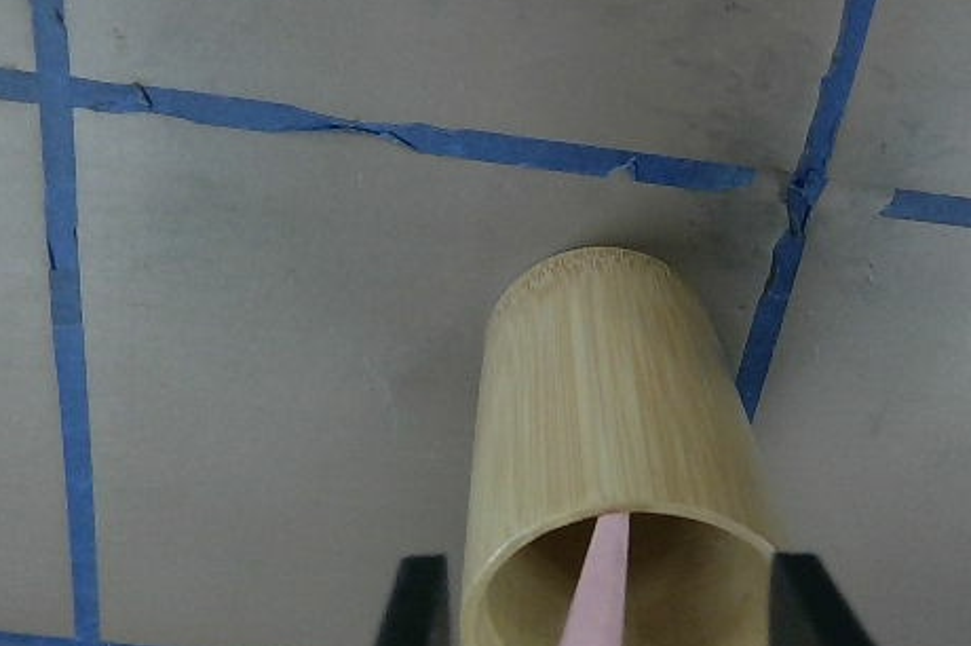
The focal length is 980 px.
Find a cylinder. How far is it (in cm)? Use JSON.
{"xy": [608, 412], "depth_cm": 23.7}
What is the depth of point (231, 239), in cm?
31.9
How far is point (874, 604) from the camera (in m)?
0.39
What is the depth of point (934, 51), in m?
0.29
